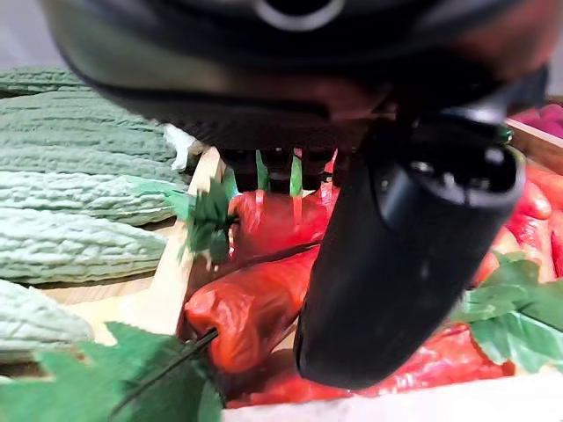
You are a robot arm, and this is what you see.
1. I want to know how far the point at <212, 122> is from the camera. Answer in a sentence.
The camera depth at the point at <212, 122> is 2.5 in.
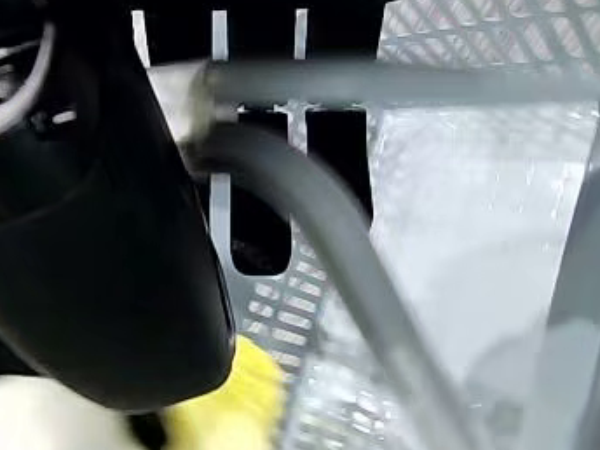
2. I want to know how far the point at <236, 63> is from the camera. Answer in a sentence.
The camera depth at the point at <236, 63> is 3.4 in.
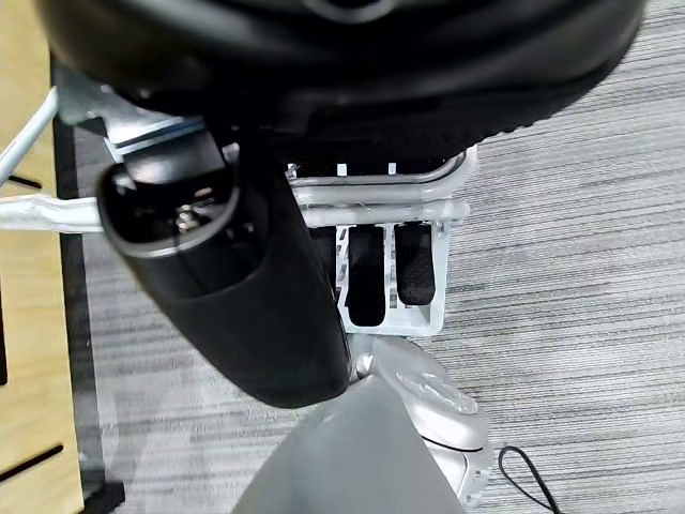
3. I want to know how far the point at <165, 336> is from the camera. Answer in a sentence.
The camera depth at the point at <165, 336> is 24.9 in.
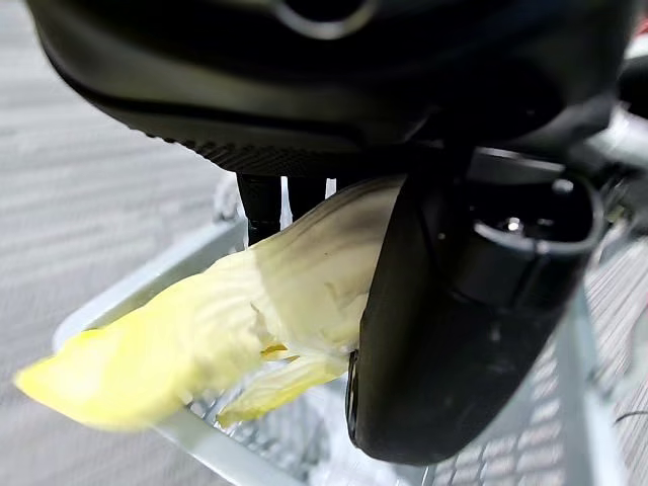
4. I want to know how far the point at <219, 379> is from the camera. Answer in a sentence.
The camera depth at the point at <219, 379> is 4.6 in.
